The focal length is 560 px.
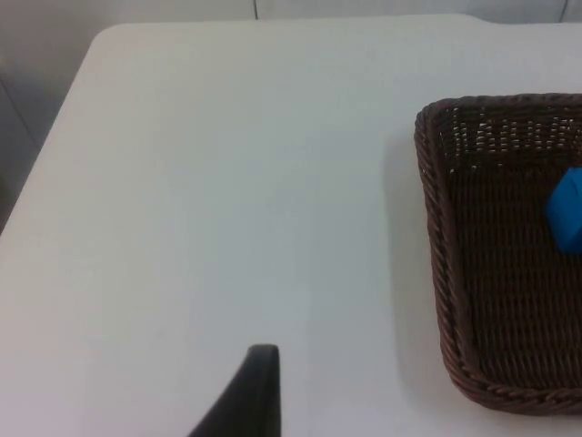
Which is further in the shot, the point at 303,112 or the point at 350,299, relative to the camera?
the point at 303,112

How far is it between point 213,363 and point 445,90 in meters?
0.399

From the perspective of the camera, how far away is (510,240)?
1.567 feet

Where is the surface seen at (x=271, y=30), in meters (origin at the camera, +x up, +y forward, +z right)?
(0.255, 0.723, -0.030)

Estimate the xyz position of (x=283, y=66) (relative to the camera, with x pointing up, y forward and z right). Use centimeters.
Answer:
(19.3, 66.9, -1.3)

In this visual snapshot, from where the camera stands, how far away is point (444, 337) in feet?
1.200

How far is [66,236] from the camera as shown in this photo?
0.513m

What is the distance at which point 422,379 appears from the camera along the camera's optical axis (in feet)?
1.346

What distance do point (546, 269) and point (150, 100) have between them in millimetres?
448

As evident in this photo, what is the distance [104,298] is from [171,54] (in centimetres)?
35.7

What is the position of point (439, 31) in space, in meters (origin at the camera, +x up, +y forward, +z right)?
(0.246, 0.703, 0.181)

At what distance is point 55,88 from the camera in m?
0.828

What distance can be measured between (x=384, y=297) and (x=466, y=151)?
0.172m

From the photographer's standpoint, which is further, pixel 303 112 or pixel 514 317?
pixel 303 112

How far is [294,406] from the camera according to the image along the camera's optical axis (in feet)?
1.320

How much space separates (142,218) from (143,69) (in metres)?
0.243

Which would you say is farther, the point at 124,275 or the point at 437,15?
the point at 437,15

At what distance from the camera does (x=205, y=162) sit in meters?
0.568

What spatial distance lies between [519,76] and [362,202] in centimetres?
26.8

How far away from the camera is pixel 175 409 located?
0.406 m

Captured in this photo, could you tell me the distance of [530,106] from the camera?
0.504 meters
